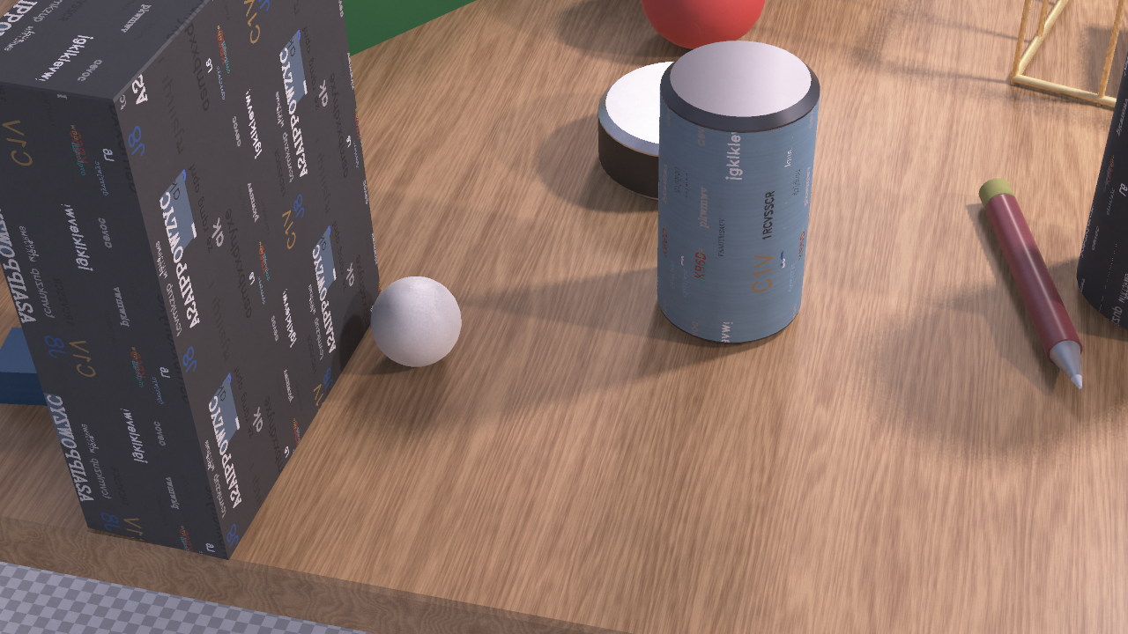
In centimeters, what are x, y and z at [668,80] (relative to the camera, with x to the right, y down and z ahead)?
(4.3, -9.8, 66.3)

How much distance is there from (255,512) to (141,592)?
49.99 inches

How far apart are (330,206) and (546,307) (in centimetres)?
12.4

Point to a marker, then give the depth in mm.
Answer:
[1033, 278], 726 mm

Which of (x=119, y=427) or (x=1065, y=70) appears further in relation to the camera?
(x=1065, y=70)

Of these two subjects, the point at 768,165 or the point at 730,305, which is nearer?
the point at 768,165

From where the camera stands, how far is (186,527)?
2.050ft

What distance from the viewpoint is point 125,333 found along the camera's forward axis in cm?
56.0

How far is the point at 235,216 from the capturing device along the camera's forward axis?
0.58m

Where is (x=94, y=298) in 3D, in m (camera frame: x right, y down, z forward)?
(-0.162, -0.006, 0.553)

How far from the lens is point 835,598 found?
0.61 metres

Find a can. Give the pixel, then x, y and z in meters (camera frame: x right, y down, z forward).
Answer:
(734, 189), at (0.070, -0.052, 0.659)

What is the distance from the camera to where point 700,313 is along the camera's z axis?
0.71 metres

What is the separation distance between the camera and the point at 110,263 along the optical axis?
1.769 feet

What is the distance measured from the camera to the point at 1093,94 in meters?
0.85

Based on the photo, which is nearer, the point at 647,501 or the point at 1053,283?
the point at 647,501

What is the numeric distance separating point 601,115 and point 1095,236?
0.804 feet

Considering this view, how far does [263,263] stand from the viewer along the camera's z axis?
0.61 meters

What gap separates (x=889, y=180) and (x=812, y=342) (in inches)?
5.21
